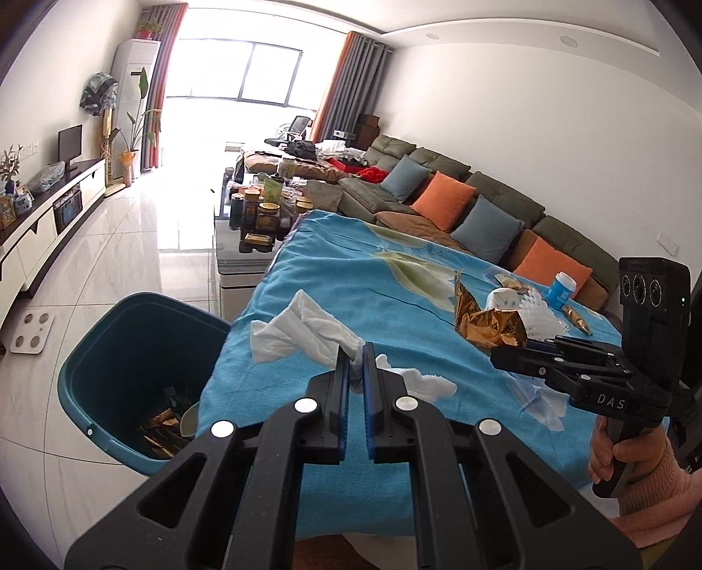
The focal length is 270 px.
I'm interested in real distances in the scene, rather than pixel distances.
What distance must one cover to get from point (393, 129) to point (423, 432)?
12.127 feet

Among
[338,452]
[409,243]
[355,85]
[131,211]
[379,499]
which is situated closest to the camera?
[338,452]

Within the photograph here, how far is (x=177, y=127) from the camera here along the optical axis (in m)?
3.35

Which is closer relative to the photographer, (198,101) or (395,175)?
(395,175)

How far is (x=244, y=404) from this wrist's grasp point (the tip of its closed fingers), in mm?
93

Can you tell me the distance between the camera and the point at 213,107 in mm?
3520

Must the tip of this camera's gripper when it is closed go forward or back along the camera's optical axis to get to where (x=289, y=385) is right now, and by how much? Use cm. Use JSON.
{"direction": "forward", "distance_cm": 5.6}

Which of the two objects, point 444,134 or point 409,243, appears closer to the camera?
point 409,243

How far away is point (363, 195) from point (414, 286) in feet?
6.05

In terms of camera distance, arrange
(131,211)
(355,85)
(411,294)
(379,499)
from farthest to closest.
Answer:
(355,85) → (131,211) → (411,294) → (379,499)

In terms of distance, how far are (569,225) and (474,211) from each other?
2.427 feet

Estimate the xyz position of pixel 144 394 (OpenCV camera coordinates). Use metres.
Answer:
(-0.302, 0.161, 0.276)

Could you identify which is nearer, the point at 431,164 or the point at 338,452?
the point at 338,452

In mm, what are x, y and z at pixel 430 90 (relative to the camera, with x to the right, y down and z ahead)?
(891, -2257, 2486)

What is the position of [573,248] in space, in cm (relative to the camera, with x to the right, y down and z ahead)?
(137.5, -21.8, 127.3)

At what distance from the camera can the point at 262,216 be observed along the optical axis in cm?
103.1

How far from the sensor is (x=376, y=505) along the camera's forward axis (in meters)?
0.13

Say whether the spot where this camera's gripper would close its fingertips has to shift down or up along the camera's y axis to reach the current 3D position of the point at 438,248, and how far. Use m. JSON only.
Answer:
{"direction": "up", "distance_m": 0.103}

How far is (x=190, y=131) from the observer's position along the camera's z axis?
3543 mm

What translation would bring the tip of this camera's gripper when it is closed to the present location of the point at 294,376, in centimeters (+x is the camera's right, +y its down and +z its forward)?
(-4.6, 3.7, 6.5)

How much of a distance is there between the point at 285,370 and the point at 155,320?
0.22m

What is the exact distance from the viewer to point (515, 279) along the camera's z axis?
0.51 m

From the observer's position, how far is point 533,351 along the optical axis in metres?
0.15

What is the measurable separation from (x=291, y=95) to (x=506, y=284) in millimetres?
5228

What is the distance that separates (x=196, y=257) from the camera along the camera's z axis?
1505mm

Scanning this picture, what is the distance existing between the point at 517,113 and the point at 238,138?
14.590 feet

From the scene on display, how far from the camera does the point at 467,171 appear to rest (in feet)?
6.73
